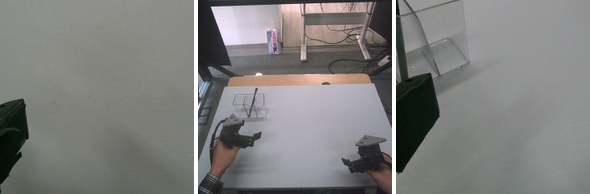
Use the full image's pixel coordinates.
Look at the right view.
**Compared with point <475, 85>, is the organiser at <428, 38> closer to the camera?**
yes

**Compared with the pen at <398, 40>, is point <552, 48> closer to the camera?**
no

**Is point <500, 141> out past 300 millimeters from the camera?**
no

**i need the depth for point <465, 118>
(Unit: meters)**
0.192

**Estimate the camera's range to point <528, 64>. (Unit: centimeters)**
23.5

